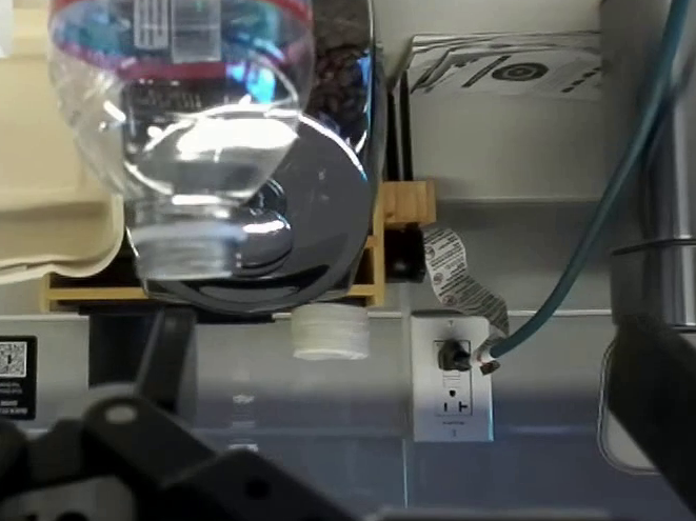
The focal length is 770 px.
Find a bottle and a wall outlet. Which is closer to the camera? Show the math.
Bottle: pixel (181, 67), depth: about 16.2 cm
Wall outlet: pixel (453, 394), depth: about 67.2 cm
Depths: 16.2 < 67.2
Answer: bottle
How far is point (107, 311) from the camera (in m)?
0.586
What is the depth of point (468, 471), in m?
0.674
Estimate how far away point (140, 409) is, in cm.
11.8
